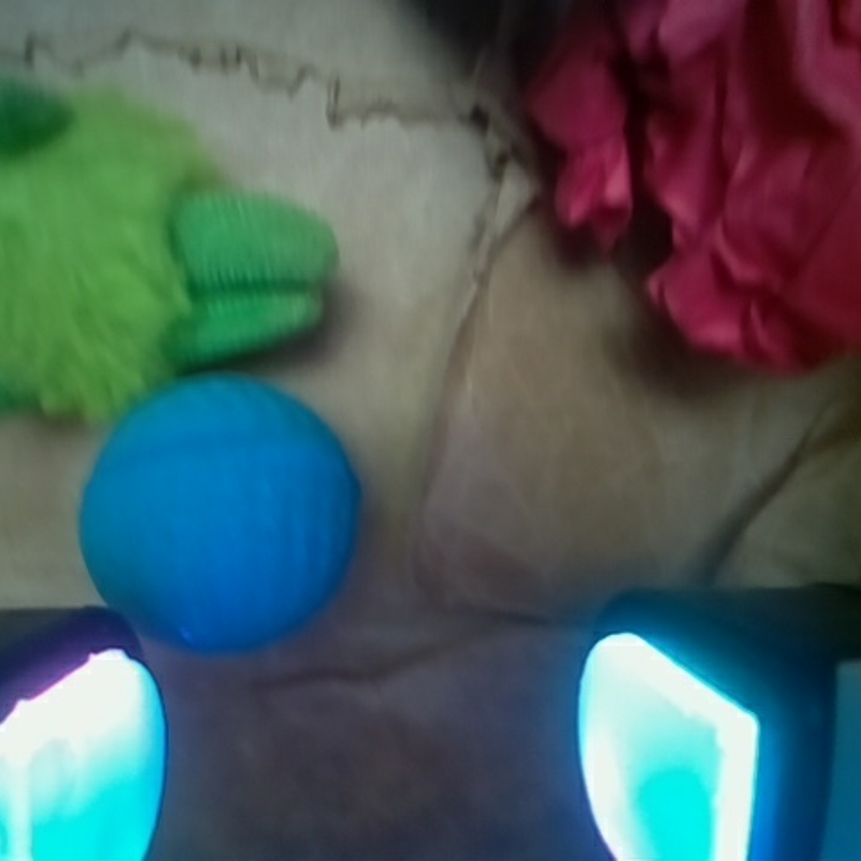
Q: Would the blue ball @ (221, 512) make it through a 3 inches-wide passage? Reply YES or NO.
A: YES
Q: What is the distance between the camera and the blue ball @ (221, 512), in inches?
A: 3.0 inches
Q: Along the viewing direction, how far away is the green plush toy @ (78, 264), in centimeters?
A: 7.4 centimeters
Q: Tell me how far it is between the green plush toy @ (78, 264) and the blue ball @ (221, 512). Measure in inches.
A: 1.4 inches
